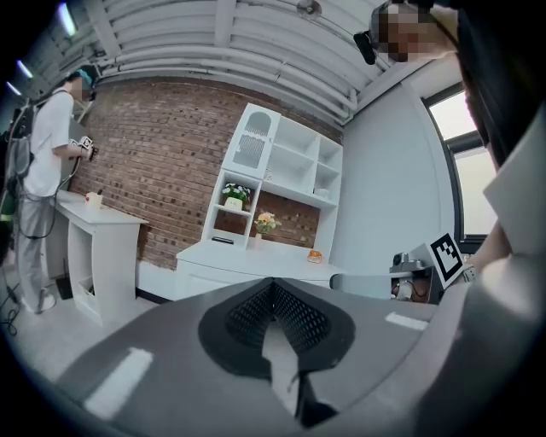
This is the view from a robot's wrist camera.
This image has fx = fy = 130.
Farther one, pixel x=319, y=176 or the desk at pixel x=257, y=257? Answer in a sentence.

For pixel x=319, y=176 versus the desk at pixel x=257, y=257, the deeper object is pixel x=319, y=176.

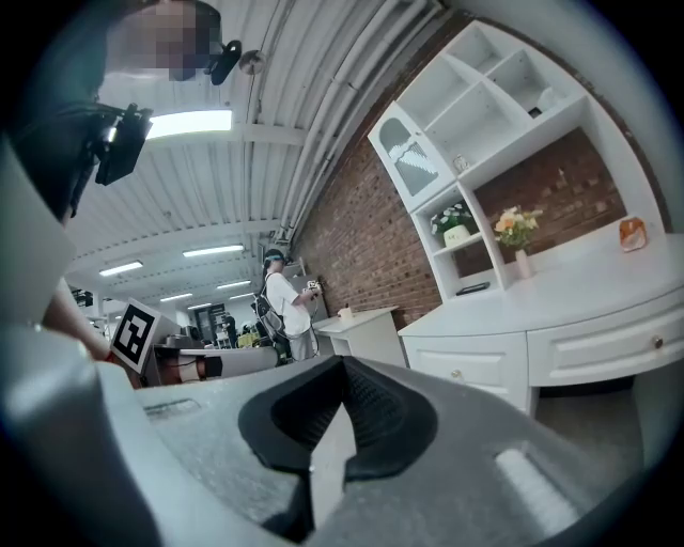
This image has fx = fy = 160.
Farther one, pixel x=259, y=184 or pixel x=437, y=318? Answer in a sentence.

For pixel x=259, y=184 versus pixel x=437, y=318, the deeper object is pixel x=259, y=184.

